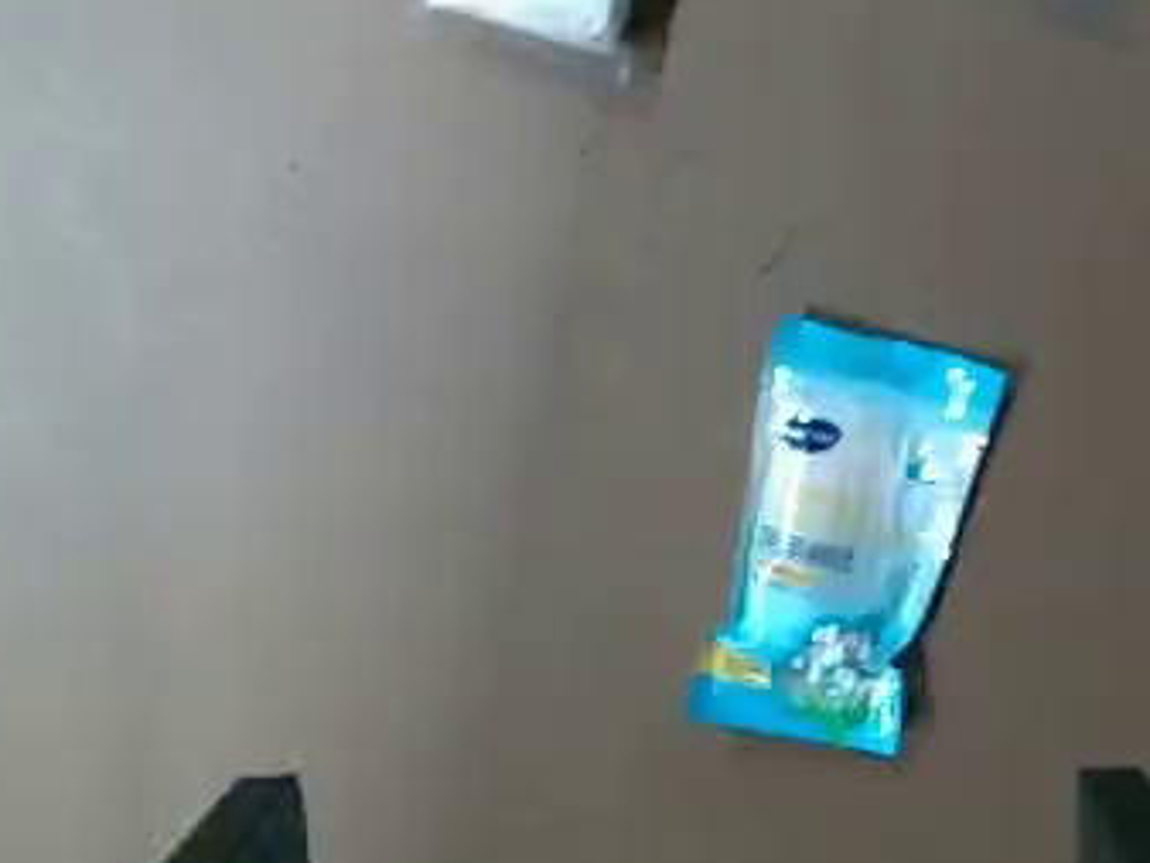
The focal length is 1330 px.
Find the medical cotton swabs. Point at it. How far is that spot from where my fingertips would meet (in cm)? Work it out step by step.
Where the fingertips would meet: pixel (703, 782), depth ≈ 15.6 cm
Medical cotton swabs: pixel (847, 537), depth ≈ 53.5 cm
Forward = object depth − fingertip depth = 53.5 − 15.6 = 37.9 cm
Right of the fingertips ≈ 3.8 cm
Down from the fingertips ≈ 3.3 cm
Total distance = √(forward² + right² + down²) = √(37.9² + 3.8² + 3.3²) = 38.2 cm
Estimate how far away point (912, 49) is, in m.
0.500
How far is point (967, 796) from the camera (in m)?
0.573
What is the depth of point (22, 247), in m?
0.527
